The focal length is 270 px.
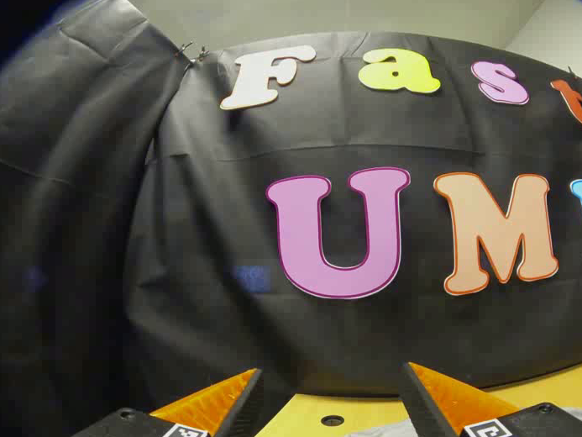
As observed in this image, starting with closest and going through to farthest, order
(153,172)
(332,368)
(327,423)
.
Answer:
(327,423), (332,368), (153,172)

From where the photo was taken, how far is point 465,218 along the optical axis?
0.493m

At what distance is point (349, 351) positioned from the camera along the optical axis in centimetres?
51.9

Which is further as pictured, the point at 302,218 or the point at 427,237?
the point at 302,218

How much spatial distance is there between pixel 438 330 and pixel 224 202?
0.598 meters

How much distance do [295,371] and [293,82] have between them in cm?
87.9

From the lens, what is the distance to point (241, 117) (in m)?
0.699

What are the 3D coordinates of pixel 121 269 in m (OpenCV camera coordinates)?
(-0.433, 0.126, 0.570)

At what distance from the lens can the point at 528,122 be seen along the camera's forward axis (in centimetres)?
50.1

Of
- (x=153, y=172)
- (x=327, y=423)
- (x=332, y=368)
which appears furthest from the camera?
(x=153, y=172)

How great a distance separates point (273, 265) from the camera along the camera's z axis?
59.3 cm

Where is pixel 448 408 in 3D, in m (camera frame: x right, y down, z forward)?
(0.059, 0.084, 0.066)

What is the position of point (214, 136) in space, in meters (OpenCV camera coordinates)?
(-0.216, -0.260, 0.698)

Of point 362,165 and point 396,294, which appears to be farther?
point 362,165

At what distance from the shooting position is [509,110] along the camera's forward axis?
1.726 feet

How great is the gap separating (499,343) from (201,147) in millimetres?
936

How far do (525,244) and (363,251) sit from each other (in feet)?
1.286

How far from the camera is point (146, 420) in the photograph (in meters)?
0.058

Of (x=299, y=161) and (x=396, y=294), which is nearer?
(x=396, y=294)

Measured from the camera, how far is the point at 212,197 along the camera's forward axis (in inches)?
25.46

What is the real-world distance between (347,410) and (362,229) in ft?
1.573

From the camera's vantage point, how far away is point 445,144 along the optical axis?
1.798 feet

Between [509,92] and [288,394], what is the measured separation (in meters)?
1.187
